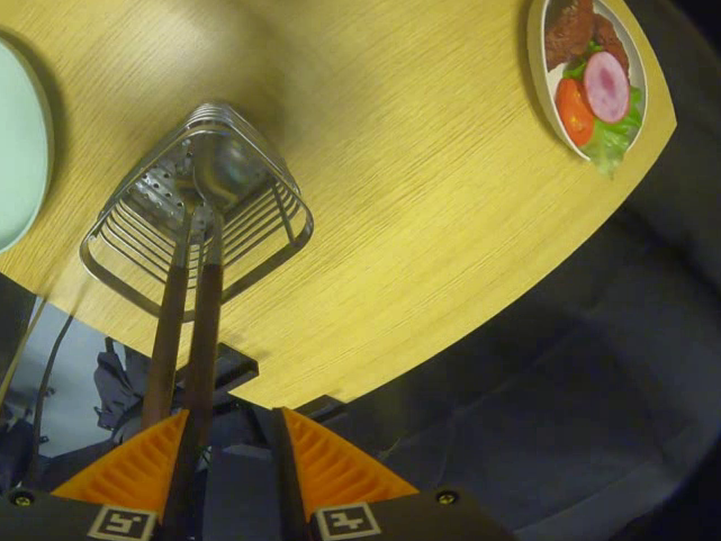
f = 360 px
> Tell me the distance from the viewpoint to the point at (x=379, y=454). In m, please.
around 0.690 meters
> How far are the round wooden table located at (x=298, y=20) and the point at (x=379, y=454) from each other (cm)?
around 81.7 centimeters
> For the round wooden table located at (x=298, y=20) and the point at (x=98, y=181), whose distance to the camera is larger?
the point at (x=98, y=181)
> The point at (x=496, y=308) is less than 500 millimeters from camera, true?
yes
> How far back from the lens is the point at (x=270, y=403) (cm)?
around 42.6 centimeters
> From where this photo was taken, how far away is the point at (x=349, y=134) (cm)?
around 23.4 centimeters
